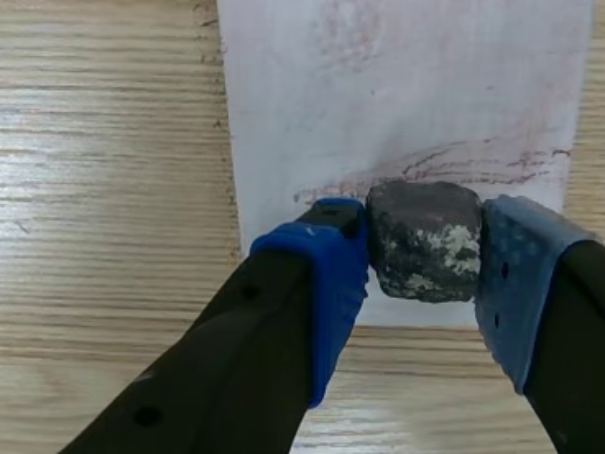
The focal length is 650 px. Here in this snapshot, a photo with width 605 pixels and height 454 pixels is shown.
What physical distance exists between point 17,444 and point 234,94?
122mm

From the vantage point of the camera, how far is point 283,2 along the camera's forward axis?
108mm

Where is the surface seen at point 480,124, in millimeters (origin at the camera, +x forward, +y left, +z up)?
(112, -32, 18)

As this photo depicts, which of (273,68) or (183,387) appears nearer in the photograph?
(183,387)

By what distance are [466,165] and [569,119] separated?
20 mm

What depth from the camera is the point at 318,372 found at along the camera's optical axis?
0.400 ft

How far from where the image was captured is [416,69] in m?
0.110

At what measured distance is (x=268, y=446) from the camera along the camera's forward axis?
0.336 ft

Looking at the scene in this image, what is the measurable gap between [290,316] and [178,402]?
0.028 m

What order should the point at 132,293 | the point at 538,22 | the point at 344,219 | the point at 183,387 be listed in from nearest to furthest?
the point at 183,387 → the point at 538,22 → the point at 344,219 → the point at 132,293

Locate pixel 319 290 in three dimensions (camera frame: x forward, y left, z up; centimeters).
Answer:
(11.3, -0.3, -1.1)

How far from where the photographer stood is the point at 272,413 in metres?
0.101

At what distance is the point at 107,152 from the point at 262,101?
0.126 feet

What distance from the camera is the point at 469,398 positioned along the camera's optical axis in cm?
15.6

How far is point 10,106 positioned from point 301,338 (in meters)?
0.075

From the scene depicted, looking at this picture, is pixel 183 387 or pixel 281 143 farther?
pixel 281 143

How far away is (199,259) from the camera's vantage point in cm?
14.5

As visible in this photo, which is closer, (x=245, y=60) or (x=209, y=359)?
(x=209, y=359)

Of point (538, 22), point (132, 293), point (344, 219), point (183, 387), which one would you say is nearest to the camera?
point (183, 387)

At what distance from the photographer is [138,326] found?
156mm

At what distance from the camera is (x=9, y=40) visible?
0.417ft

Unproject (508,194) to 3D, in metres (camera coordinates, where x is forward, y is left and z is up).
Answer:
(0.118, -0.039, 0.006)

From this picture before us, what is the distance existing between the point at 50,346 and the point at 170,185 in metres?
0.056
